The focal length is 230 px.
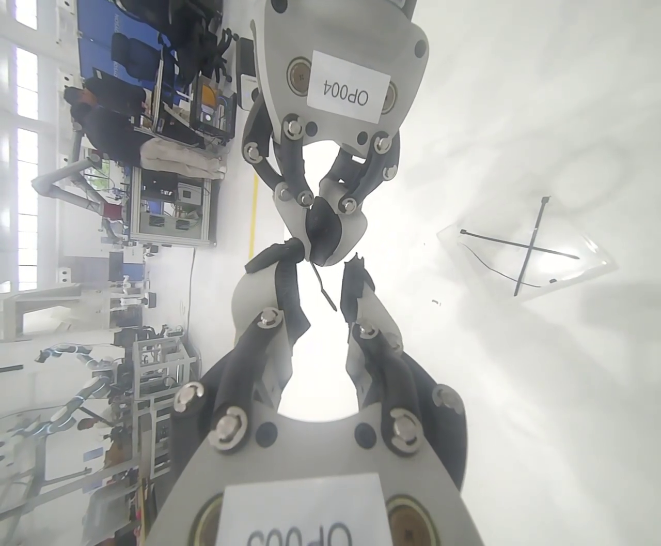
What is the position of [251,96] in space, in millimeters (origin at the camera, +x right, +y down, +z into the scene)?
(-50, -132, 175)

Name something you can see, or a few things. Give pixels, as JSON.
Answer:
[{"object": "zip tie", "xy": [330, 301]}, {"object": "clear tray", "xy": [601, 263]}]

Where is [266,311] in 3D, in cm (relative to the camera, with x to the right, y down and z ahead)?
(-2.1, 1.6, 9.3)

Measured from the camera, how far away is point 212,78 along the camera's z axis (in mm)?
2749

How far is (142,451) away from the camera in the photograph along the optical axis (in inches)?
121.59

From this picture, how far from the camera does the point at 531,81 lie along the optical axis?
0.231m

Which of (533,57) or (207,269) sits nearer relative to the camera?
(533,57)

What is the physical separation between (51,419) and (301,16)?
522.0cm

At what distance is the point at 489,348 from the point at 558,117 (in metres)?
0.234

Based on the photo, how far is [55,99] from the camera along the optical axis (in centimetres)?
348.1

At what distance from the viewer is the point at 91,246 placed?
4.343m

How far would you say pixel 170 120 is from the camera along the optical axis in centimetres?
263.2

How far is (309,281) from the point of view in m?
0.501

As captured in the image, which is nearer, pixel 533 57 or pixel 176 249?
pixel 533 57

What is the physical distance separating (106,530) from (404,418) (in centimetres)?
475.9

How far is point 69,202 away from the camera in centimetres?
257.6

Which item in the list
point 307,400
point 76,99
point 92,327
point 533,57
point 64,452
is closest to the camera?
point 533,57

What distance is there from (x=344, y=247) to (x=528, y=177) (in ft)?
0.761
